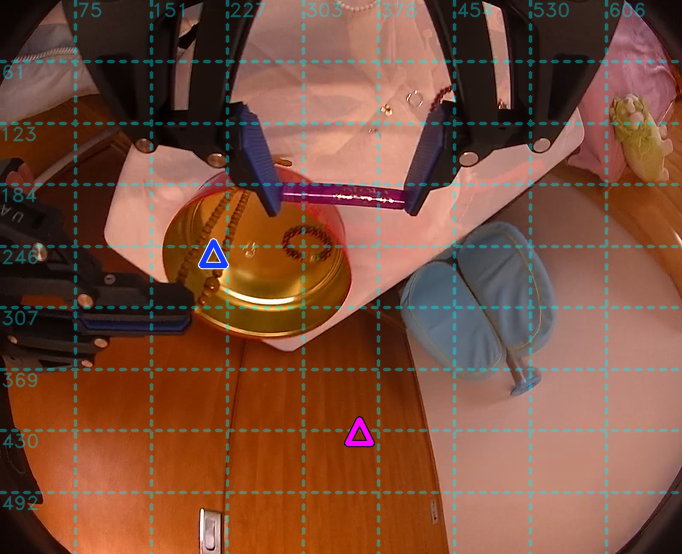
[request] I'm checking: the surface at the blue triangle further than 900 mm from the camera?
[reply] no
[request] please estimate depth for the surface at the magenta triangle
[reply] It's roughly 623 mm from the lens.
